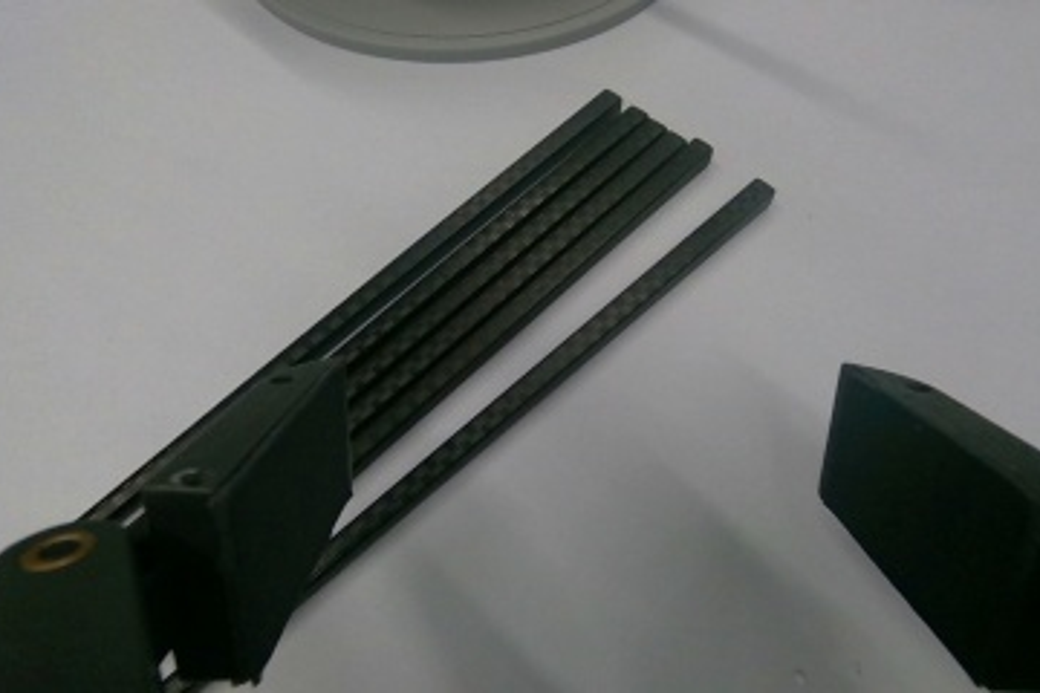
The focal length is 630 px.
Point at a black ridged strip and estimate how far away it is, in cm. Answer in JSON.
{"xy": [599, 330], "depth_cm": 13.6}
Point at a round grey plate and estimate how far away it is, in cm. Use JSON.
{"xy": [515, 33], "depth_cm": 18.3}
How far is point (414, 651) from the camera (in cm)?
10.9
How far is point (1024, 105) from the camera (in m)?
0.172
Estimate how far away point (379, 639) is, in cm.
11.0
